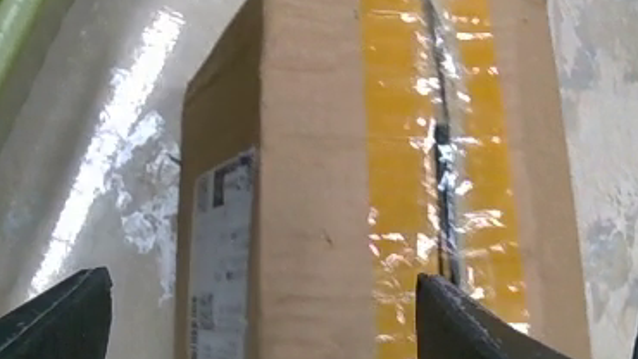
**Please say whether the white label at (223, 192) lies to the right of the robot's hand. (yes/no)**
no

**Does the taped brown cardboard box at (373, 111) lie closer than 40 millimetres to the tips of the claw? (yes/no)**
no

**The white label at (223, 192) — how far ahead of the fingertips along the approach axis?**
79 millimetres

